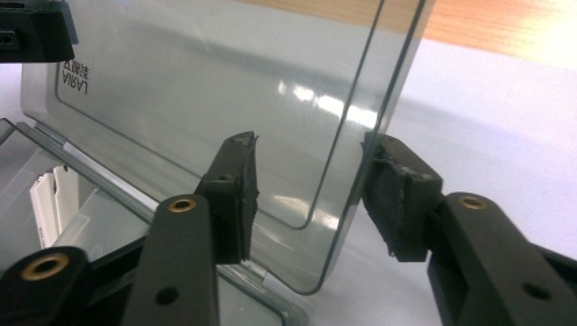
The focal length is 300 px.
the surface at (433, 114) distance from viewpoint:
14.2 cm.
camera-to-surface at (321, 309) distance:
12.2 cm.
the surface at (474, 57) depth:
14.9 cm.
